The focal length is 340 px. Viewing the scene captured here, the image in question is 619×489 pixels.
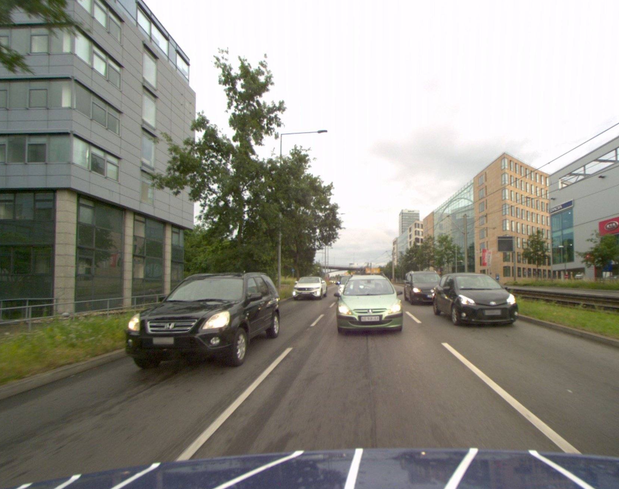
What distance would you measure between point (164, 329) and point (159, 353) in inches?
14.4

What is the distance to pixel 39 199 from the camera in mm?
25999

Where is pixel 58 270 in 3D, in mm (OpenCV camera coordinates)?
(-14784, 1768, 23005)

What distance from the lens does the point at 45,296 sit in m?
23.1

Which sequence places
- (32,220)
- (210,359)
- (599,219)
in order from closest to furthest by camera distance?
(210,359), (32,220), (599,219)

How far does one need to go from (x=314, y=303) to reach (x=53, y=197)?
1737 cm

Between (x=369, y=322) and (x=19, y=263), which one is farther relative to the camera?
(x=19, y=263)

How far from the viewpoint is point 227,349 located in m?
5.52

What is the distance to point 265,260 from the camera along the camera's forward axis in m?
16.7

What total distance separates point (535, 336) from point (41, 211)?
1237 inches

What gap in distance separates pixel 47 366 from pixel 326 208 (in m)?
28.6

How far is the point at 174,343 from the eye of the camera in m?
5.84

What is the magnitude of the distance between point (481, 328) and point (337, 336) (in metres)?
3.83

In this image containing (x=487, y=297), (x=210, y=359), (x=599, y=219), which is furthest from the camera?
(x=599, y=219)

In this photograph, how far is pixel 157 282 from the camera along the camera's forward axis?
31428 millimetres

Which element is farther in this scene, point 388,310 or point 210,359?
point 388,310

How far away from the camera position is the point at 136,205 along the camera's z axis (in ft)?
93.7

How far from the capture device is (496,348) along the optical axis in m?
6.42

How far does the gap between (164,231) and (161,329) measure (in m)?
29.4

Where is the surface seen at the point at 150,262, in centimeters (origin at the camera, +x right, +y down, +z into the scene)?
(-1298, 173, 3098)

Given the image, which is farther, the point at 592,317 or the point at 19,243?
the point at 19,243

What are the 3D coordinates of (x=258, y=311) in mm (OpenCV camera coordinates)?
(-990, 1421, 7178)

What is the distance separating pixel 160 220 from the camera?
32.3 m
